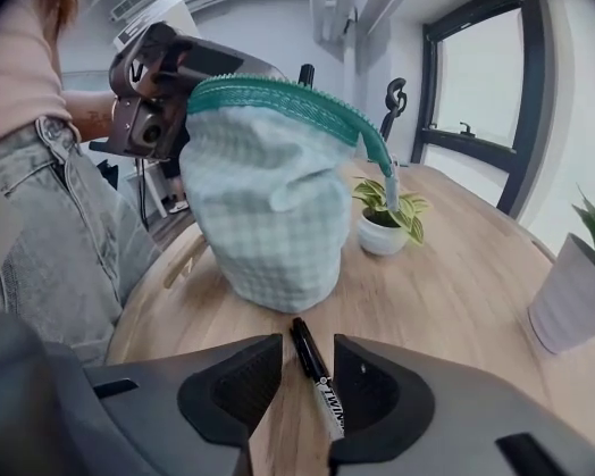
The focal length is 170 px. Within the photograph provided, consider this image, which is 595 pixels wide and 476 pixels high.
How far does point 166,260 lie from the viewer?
0.208 meters

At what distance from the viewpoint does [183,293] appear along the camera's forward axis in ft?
0.518

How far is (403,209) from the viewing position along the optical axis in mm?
144

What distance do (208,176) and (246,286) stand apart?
0.273 feet

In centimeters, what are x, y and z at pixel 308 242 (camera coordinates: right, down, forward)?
(0.6, 0.3, 9.8)

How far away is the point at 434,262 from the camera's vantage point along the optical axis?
0.557ft

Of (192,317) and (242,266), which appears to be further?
(192,317)

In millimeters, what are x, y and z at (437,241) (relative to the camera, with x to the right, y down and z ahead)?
(200, 2, 203)

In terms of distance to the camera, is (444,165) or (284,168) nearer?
(284,168)

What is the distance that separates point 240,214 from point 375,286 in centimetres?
13.6

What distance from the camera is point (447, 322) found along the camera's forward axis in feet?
0.357

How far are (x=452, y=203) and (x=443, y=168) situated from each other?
3.023ft

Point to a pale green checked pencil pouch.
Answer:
[266, 207]

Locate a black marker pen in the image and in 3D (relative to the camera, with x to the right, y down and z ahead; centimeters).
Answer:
[326, 392], at (1.7, 9.1, 7.8)

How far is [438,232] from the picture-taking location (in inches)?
8.72

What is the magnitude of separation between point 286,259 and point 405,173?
24.28 inches

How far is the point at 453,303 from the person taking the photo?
122 mm

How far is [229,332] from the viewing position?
123 millimetres

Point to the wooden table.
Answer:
[477, 294]
